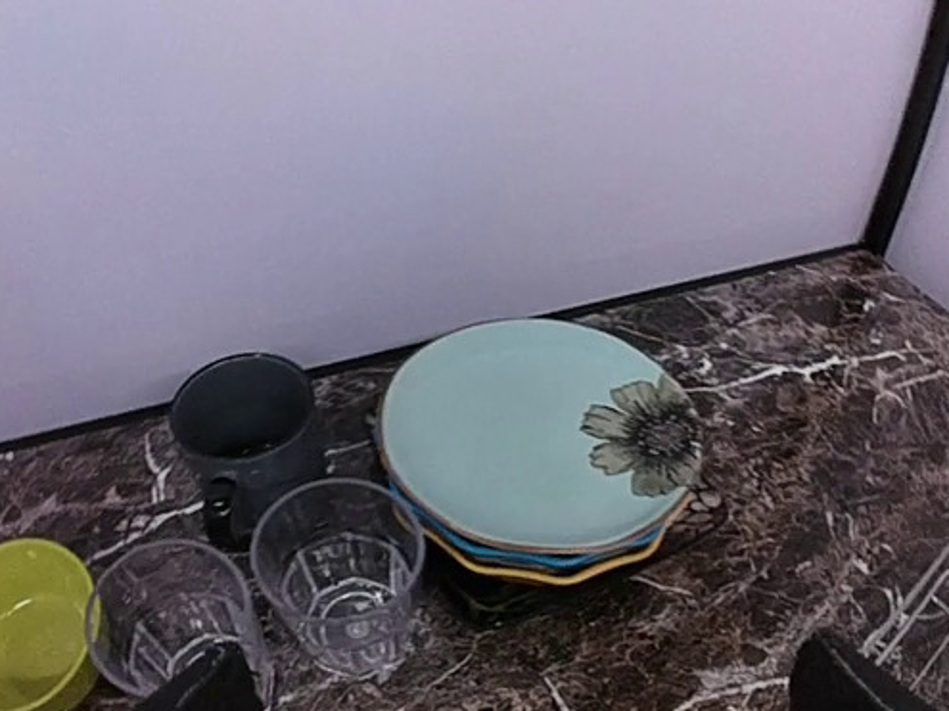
If the dark grey mug were pushed a little toward the right edge of the frame, would it get farther from the centre? no
Swiping the flower at (652, 441) away from the gripper: right or left, from the camera's view? right
Sweeping across the picture rightward, which of the dark grey mug or the flower at (652, 441) gets touched last? the flower
